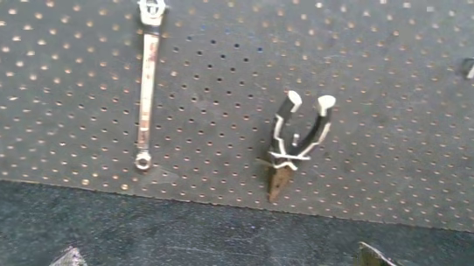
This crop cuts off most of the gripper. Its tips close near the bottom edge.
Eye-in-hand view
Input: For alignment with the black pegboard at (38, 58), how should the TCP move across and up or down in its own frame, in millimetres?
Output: left 213 / up 33
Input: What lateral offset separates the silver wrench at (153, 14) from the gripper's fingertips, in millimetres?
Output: left 77
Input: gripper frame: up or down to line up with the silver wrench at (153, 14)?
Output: up
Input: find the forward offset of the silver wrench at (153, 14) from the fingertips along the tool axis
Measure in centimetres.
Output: 25.7
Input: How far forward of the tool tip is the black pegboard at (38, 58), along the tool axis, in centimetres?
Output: 25.5
